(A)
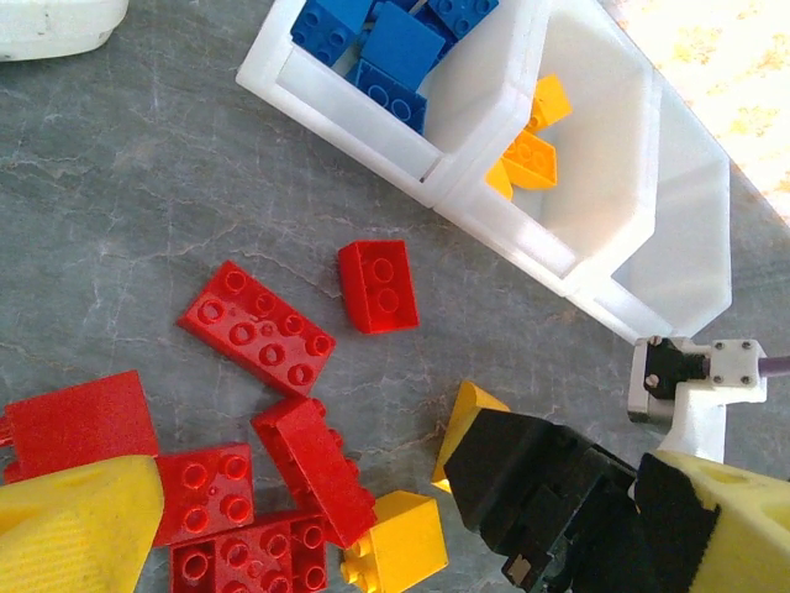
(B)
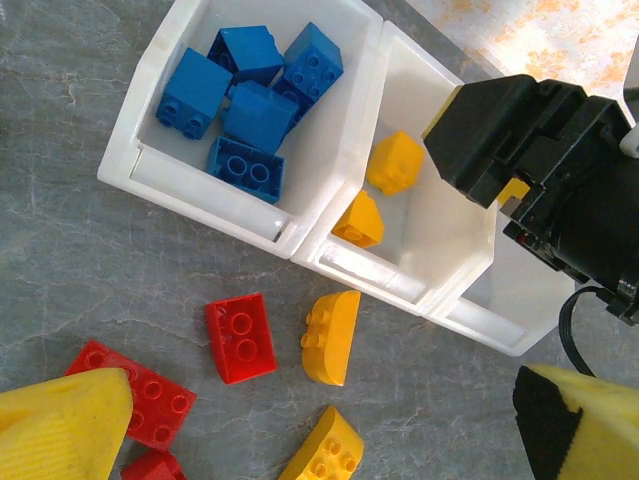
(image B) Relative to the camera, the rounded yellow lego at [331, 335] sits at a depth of 25.4 cm.
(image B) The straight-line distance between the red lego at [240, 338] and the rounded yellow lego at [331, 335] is 5.9 cm.
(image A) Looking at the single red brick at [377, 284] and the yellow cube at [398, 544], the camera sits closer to the yellow cube.
